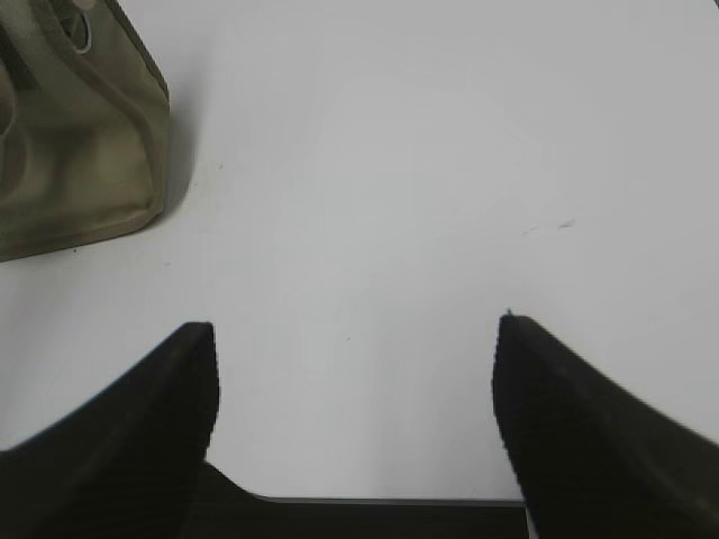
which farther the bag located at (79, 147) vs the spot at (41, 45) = bag located at (79, 147)
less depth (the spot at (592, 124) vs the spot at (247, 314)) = spot at (247, 314)
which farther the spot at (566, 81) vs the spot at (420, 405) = spot at (566, 81)
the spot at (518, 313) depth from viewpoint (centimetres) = 37.5
